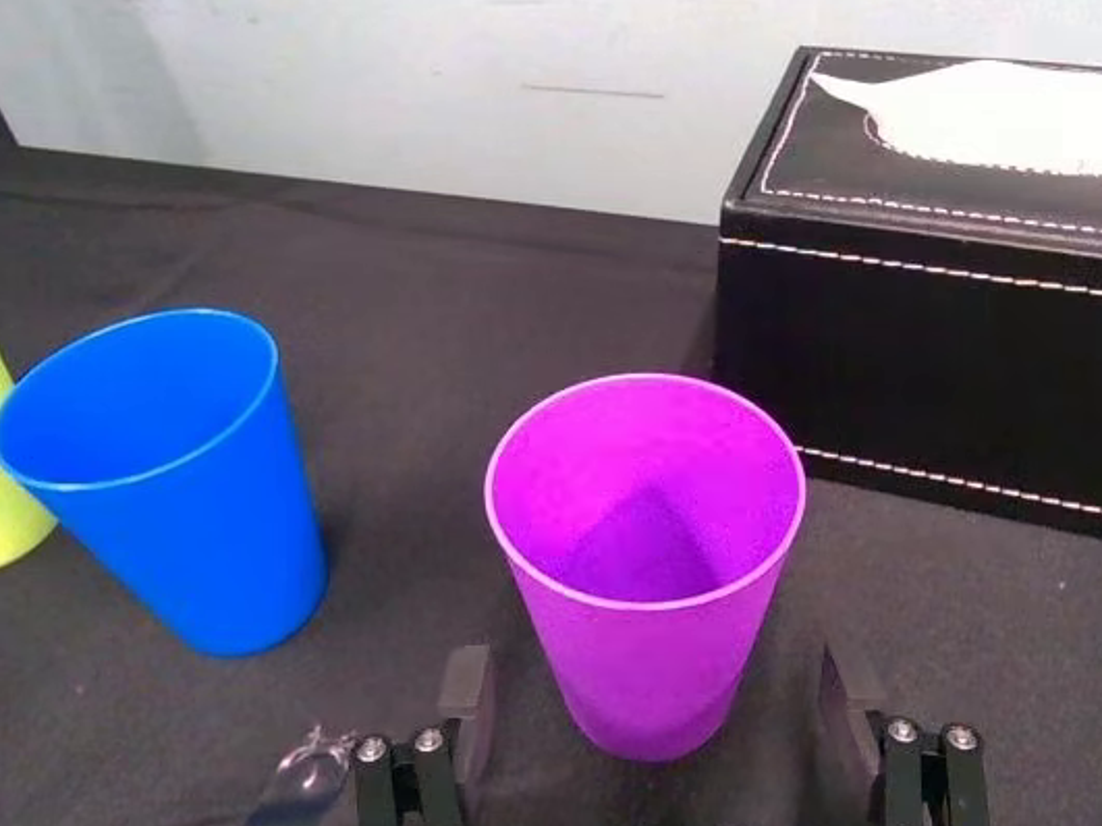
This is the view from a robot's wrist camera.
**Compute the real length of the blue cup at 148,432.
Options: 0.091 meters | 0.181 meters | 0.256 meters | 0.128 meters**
0.091 meters

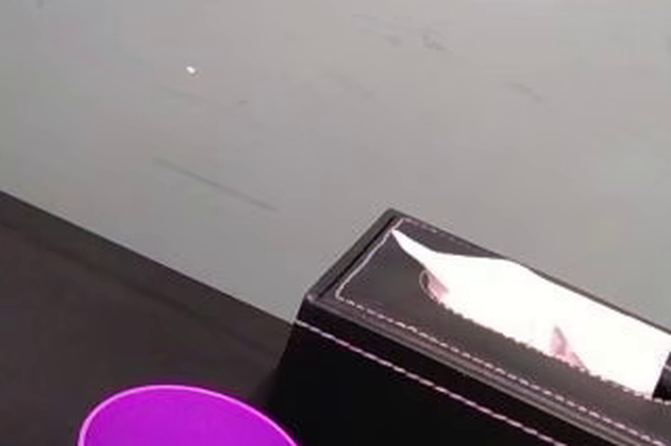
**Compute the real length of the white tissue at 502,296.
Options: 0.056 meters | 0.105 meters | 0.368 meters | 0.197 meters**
0.105 meters

